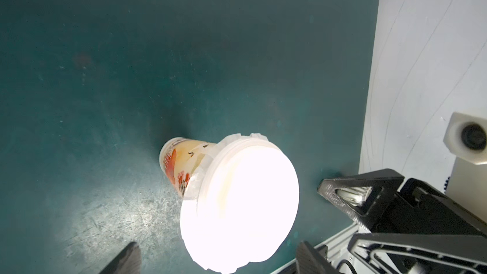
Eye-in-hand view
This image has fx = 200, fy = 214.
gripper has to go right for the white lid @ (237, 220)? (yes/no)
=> yes
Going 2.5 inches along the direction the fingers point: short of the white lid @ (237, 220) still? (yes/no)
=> no
